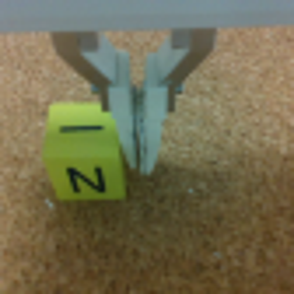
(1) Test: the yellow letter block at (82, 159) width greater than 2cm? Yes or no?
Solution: Yes.
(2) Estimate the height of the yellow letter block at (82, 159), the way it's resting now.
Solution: 3.9cm.
